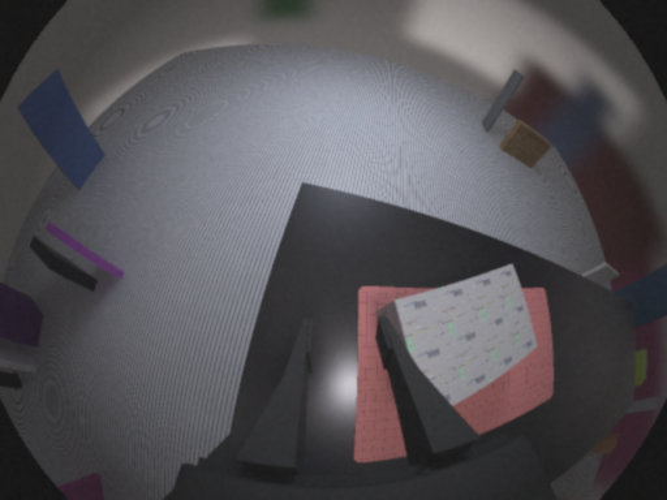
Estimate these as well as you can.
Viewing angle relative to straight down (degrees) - 26°
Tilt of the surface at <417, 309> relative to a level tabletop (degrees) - 0°
